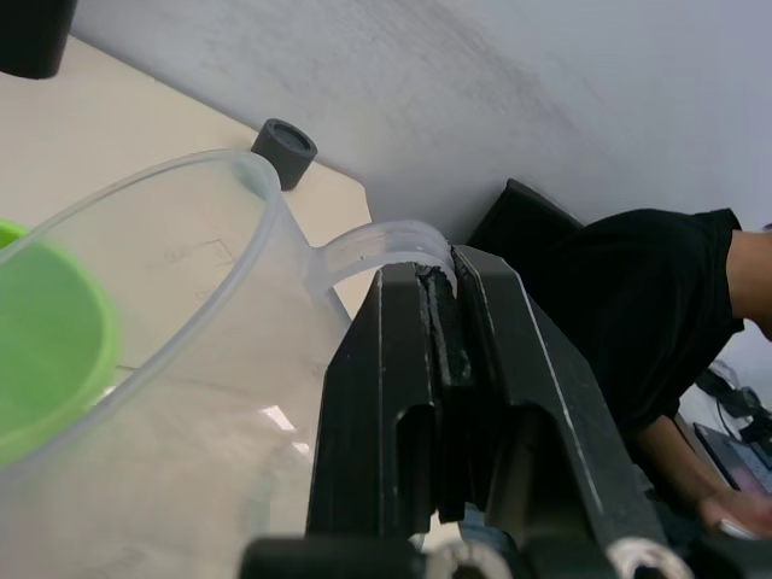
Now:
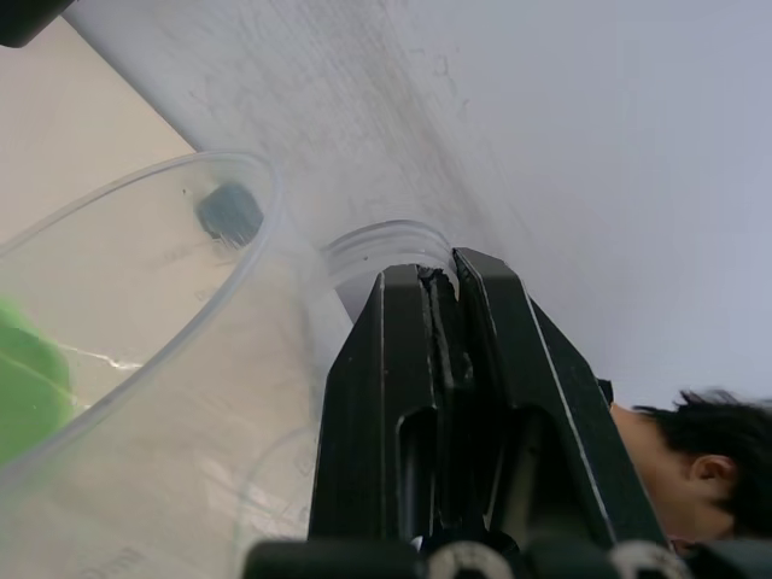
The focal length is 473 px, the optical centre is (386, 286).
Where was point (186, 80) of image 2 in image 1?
[194, 53]
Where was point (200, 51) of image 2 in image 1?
[195, 19]
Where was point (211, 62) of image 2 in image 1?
[208, 25]
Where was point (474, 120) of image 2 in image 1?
out of view
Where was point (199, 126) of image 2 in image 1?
[223, 92]
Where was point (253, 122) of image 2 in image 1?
[267, 68]
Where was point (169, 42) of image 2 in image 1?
[166, 23]
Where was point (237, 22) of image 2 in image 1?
out of view
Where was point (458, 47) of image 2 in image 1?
out of view
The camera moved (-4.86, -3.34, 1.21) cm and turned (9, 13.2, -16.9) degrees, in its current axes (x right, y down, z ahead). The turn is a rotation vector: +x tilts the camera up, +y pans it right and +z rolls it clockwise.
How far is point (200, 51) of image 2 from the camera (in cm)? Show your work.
In image 1: (195, 19)
Lens distortion: small
With the camera's turn undone = (195, 19) rotated by (-9, -13.2, 16.9) degrees = (160, 28)
Disparity in x = 160 - 200 = -40 px
Pixels from centre = 160 - 386 = -226 px
Depth = (focal length · move right - pixels from centre · move ahead) / disparity = (473 · (-4.86) - (-226) · 1.21) / (-40) = (-2298.78 - (-273.46)) / (-40) = -2025.32 / (-40) = 50.6 cm
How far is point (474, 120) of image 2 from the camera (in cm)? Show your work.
In image 1: out of view, so can't triangulate
Estimated depth ≈ 57.1 cm
